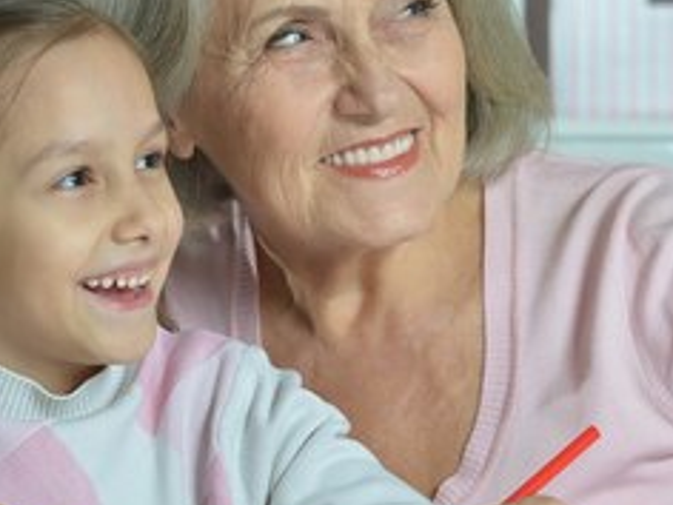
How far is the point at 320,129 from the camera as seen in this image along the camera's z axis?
6.27 feet

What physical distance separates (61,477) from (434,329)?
1.68 ft

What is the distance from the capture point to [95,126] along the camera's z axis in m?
1.58

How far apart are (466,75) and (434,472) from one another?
29 cm

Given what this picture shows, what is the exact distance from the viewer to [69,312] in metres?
1.56

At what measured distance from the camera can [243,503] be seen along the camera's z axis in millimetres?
1582

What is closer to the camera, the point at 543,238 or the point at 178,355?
the point at 178,355

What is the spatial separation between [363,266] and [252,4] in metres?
0.21

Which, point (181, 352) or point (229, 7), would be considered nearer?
point (181, 352)

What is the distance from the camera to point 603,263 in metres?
1.93

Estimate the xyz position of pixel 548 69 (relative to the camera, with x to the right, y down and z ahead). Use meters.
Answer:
(0.24, -0.21, 3.25)

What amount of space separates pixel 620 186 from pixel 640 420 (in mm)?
187

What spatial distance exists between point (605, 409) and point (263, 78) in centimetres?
32

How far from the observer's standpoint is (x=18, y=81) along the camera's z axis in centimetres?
158

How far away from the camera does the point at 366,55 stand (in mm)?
1903

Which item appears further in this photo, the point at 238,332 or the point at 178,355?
the point at 238,332

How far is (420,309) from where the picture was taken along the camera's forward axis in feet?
6.66

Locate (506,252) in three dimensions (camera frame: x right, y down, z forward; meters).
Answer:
(0.12, 0.00, 2.00)

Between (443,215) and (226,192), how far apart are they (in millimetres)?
156

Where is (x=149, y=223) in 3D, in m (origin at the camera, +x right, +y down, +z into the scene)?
(-0.10, -0.02, 1.58)

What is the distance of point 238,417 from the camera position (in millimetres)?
1609
